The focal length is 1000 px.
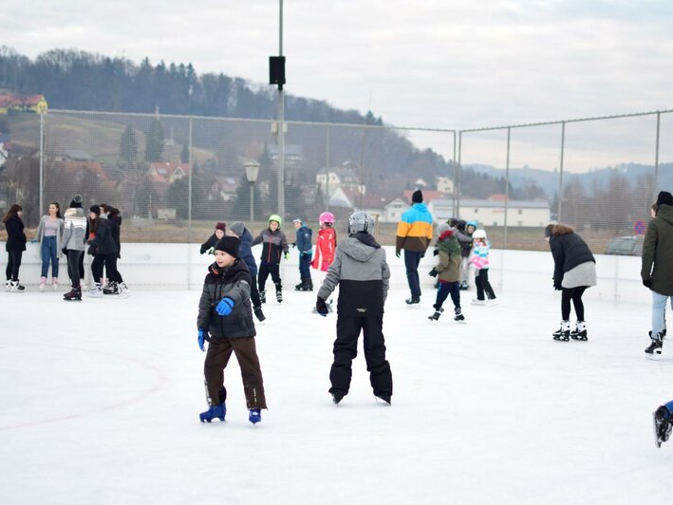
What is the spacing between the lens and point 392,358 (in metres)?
11.0

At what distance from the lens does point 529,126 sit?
20689mm

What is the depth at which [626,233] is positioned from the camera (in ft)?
59.0

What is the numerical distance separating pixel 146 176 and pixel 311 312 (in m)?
5.95

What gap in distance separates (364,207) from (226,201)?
121 inches

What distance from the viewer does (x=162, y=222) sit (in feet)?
66.2

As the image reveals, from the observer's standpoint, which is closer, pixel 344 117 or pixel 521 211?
pixel 521 211

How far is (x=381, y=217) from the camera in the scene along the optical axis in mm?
21635

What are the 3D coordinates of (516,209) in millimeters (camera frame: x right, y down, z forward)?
(3785, -907, 20824)

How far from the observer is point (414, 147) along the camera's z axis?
22.4 metres

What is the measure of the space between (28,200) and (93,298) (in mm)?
3029

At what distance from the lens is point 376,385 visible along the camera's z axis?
826 centimetres

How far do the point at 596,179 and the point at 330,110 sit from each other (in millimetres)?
8525

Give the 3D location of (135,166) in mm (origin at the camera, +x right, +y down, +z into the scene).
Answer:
(-4003, -1711, 20083)

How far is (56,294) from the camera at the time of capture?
60.9 feet

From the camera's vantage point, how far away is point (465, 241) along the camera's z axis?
20.4m

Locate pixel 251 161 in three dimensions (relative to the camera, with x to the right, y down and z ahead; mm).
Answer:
(-1799, -1912, 21160)

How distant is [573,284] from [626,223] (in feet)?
20.5

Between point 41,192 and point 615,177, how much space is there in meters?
11.1

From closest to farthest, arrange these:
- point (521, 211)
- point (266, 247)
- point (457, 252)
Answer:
point (457, 252) → point (266, 247) → point (521, 211)

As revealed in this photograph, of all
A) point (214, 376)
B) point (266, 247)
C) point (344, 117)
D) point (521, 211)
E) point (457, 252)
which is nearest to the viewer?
point (214, 376)

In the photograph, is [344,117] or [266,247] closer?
[266,247]

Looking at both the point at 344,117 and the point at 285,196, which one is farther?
the point at 344,117
